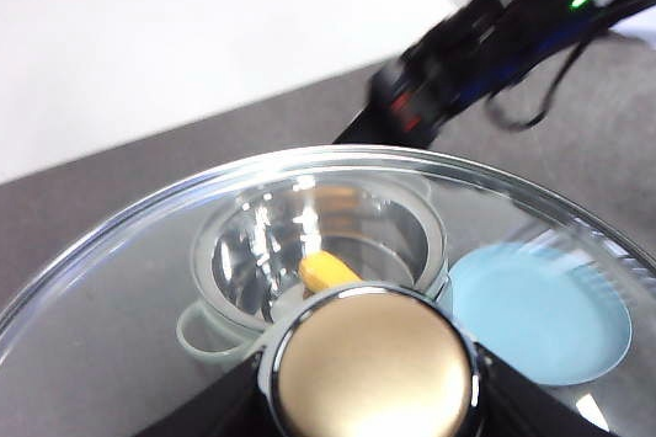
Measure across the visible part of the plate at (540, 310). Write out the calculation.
True size ≈ 19.9 cm
Opposite edges: (467, 255), (618, 363)
Size in the image = √((618 − 467)² + (363 − 255)²) = 186 px
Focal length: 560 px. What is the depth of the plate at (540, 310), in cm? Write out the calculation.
Distance = focal length × true size ÷ size in the image = 560 × 19.9 ÷ 186 = 59.9 cm
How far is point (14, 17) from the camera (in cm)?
70.2
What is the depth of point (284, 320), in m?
0.109
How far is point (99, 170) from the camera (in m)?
0.832
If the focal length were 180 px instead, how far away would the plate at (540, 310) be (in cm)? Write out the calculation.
Distance = focal length × true size ÷ size in the image = 180 × 19.9 ÷ 186 = 19.3 cm
